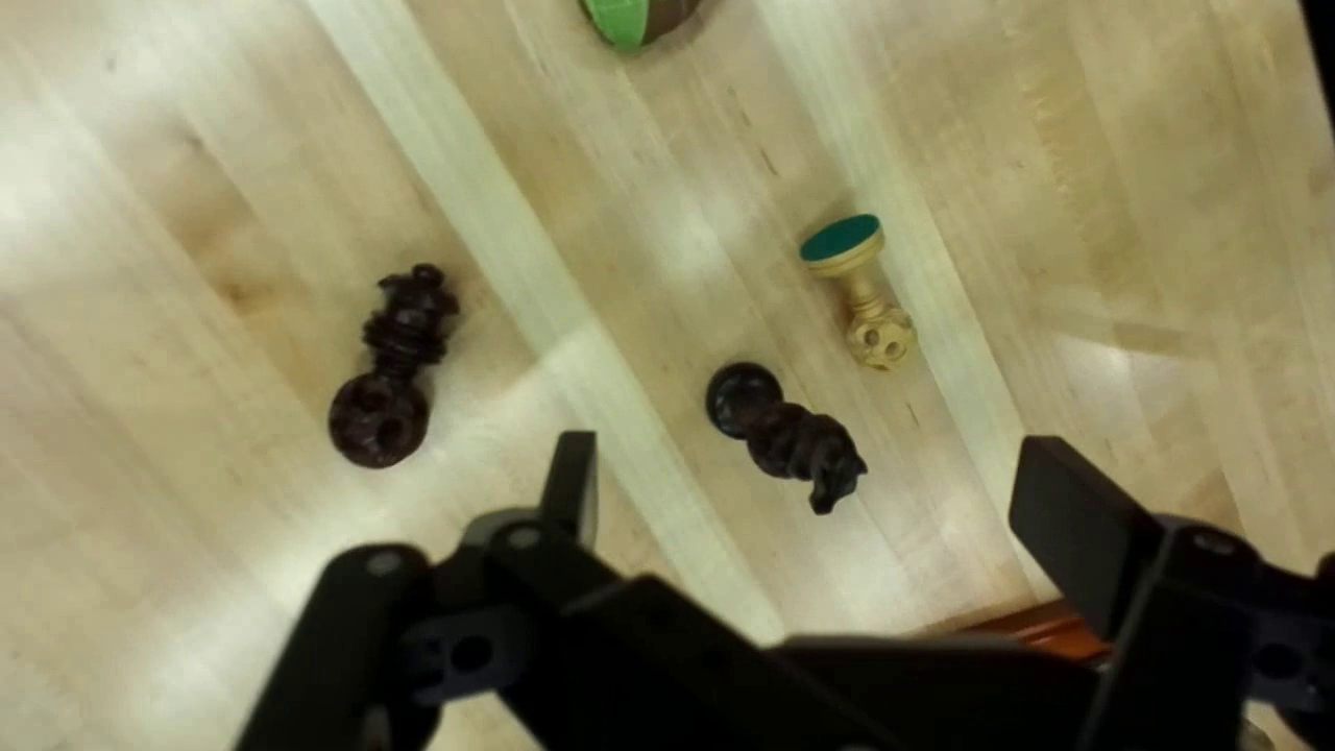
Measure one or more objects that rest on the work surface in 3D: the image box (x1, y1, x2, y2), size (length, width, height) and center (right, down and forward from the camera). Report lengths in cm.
dark brown chess piece: [329, 264, 460, 468], [6.6, 2.9, 3.1], [-9.0, -0.5, 25.7] cm
light wooden chess piece: [801, 215, 917, 370], [5.4, 2.7, 2.8], [6.9, -3.0, 28.2] cm
dark brown chess piece: [706, 363, 867, 515], [2.7, 2.6, 8.3], [3.5, 1.7, 25.8] cm

